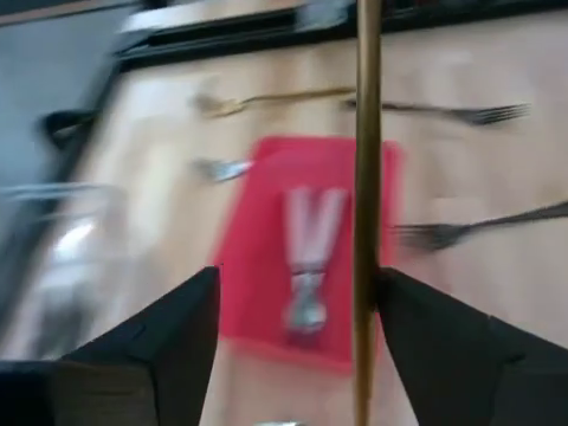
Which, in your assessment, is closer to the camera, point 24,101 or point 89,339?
point 89,339

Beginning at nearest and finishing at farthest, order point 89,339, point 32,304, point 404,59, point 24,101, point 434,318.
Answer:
1. point 434,318
2. point 89,339
3. point 32,304
4. point 404,59
5. point 24,101

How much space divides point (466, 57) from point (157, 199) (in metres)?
0.400

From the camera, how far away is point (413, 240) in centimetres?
33.7

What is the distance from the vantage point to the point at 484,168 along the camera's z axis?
1.218 feet

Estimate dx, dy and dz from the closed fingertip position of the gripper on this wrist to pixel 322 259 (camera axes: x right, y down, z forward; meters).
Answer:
(0.028, 0.020, 0.219)

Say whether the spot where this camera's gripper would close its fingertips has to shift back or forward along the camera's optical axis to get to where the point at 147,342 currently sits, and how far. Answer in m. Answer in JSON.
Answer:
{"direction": "back", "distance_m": 0.047}

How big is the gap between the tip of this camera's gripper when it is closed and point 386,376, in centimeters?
20.7

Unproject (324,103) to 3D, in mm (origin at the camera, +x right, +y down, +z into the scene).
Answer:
(48, -131, 463)

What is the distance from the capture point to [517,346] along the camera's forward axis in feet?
0.213

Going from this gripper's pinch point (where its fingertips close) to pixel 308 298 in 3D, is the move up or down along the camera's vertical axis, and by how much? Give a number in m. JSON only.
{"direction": "down", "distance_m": 0.050}

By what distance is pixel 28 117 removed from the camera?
2113mm

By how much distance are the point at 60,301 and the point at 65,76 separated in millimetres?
2457

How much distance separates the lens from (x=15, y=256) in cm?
38.0

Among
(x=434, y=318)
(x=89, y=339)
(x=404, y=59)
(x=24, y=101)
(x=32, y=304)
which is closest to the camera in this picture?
(x=434, y=318)

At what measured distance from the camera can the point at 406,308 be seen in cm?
8.9

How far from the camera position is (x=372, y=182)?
0.324ft

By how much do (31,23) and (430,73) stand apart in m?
3.453

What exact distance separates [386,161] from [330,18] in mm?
298

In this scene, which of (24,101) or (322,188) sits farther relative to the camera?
(24,101)

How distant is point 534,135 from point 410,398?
1.259 ft

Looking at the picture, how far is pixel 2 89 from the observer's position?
7.691ft

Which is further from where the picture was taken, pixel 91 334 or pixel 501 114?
pixel 501 114

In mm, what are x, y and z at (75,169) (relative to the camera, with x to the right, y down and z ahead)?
(-261, -54, 465)

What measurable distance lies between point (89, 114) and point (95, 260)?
8.69 inches

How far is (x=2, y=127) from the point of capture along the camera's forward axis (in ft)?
6.886

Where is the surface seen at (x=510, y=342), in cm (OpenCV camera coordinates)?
(3.8, 2.2, 6.6)
